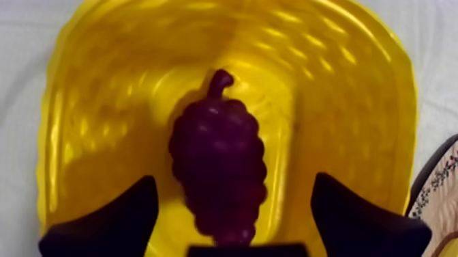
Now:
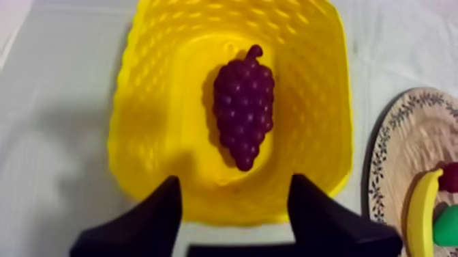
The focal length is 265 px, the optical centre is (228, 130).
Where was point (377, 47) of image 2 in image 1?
[433, 72]
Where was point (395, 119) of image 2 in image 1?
[439, 178]
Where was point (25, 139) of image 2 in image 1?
out of view
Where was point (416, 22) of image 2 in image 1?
out of view
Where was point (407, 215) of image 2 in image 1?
out of view
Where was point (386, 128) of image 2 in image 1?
[427, 190]
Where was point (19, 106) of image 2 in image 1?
out of view
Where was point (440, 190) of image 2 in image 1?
out of view
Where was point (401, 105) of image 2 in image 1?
[450, 158]
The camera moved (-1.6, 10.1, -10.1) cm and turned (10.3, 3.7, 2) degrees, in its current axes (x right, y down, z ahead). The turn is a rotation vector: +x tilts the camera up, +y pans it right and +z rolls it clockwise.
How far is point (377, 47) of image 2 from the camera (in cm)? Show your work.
Match in image 1: (433, 72)
Lens distortion: too large to triangulate
Depth by eye ≈ 35.8 cm
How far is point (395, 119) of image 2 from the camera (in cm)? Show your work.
Match in image 1: (439, 178)
Lens distortion: too large to triangulate
Depth by eye ≈ 32.7 cm
